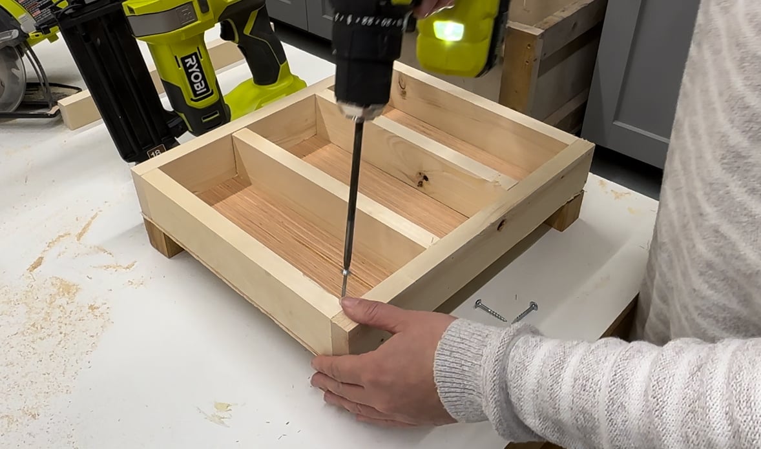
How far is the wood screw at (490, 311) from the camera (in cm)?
69.0
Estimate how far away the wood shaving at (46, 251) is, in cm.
78.7
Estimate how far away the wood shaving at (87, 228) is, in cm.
82.5
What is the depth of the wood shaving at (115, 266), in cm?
76.4
